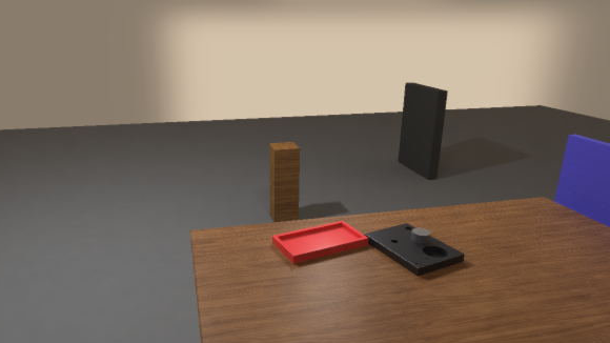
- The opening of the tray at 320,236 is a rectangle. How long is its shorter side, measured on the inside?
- 7.5 centimeters
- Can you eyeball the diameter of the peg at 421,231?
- 3.4 centimeters
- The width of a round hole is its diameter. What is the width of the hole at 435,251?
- 4.4 centimeters
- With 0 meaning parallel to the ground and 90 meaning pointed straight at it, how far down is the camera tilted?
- 18°
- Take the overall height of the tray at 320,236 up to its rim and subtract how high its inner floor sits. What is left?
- 0.8 centimeters
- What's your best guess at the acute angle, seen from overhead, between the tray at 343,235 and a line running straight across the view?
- 29°
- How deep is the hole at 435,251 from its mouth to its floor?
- 1.2 centimeters
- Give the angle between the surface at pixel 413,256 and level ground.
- 0°
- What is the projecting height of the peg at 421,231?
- 1.7 centimeters
